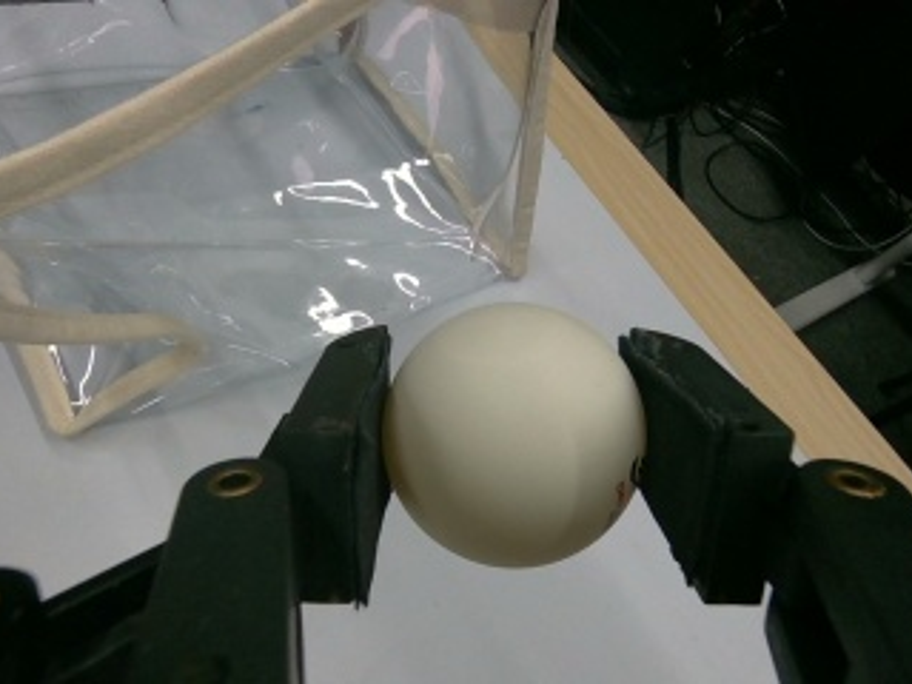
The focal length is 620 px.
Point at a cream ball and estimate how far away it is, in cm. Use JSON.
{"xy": [511, 428], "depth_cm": 8.1}
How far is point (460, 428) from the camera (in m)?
0.083
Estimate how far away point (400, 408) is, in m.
0.088
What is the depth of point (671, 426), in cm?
8.3
